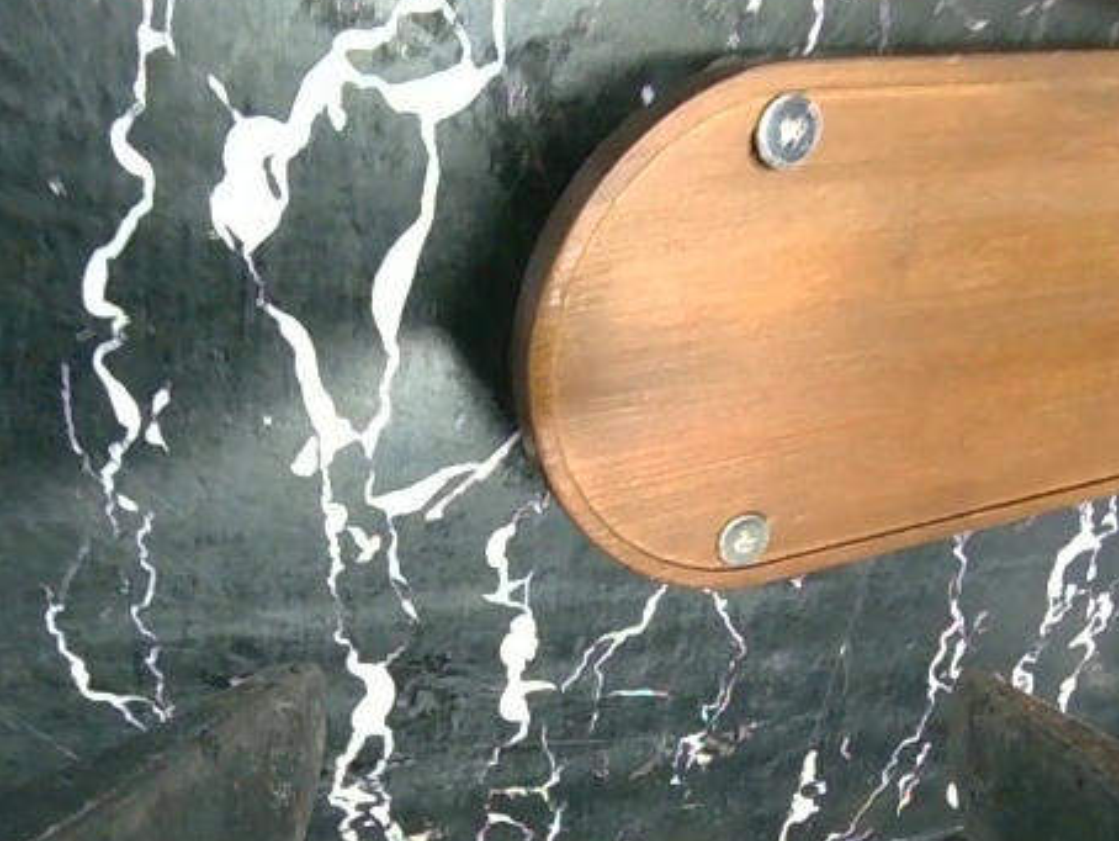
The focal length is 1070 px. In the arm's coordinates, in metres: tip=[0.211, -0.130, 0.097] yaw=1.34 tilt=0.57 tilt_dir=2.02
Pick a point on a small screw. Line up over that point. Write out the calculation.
Small screw: at (787, 129)
Going straight down, the gripper lands at: (455, 467)
Error right in the picture ≈ 0.054 m
Error up in the picture ≈ 0.064 m
Picture right, in the arm's axes = (cos(yaw), sin(yaw)) = (cos(1.34), sin(1.34)) = (0.229, 0.973)
Picture up, in the arm's axes = (-sin(yaw), cos(yaw)) = (-0.973, 0.229)
Move = error right × picture right + error up × picture up = 0.054 × (0.229, 0.973) + 0.064 × (-0.973, 0.229) = (-0.050, 0.067) m
Goal = tip + move = (0.211, -0.130) + (-0.050, 0.067) = (0.161, -0.063) m
Length of the move = √((-0.050)² + 0.067²) = 0.084 m
Already lined up (within 0.02 m)? 0.084 ≥ 0.02, so no
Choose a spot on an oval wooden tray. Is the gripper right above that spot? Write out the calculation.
Oval wooden tray: at (1107, 272)
Going straight down, the gripper lands at: (455, 467)
Error right in the picture ≈ 0.138 m
Error up in the picture ≈ 0.030 m
Picture right, in the arm's axes = (cos(yaw), sin(yaw)) = (cos(1.34), sin(1.34)) = (0.229, 0.973)
Picture up, in the arm's axes = (-sin(yaw), cos(yaw)) = (-0.973, 0.229)
Move = error right × picture right + error up × picture up = 0.138 × (0.229, 0.973) + 0.030 × (-0.973, 0.229) = (0.002, 0.141) m
Goal = tip + move = (0.211, -0.130) + (0.002, 0.141) = (0.213, 0.011) m
Length of the move = √(0.002² + 0.141²) = 0.141 m
Lined up (within 0.02 m)? 0.141 ≥ 0.02, so no
